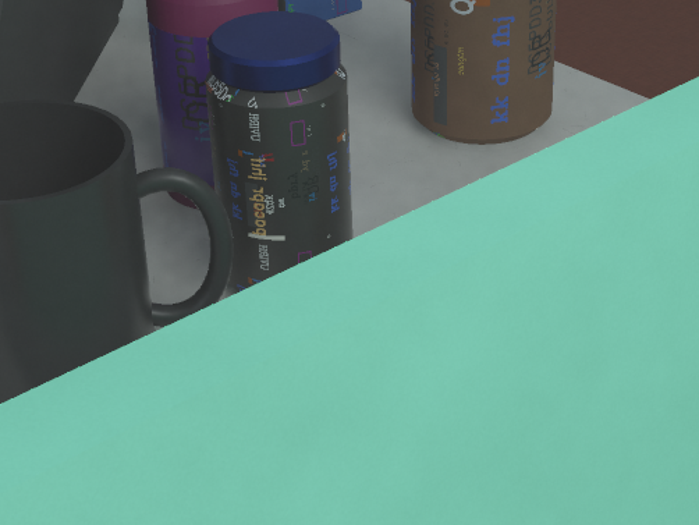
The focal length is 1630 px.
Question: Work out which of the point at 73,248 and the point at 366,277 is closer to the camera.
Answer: the point at 366,277

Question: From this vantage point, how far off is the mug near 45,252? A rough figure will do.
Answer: about 630 mm

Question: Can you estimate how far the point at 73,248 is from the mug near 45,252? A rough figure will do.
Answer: about 11 mm

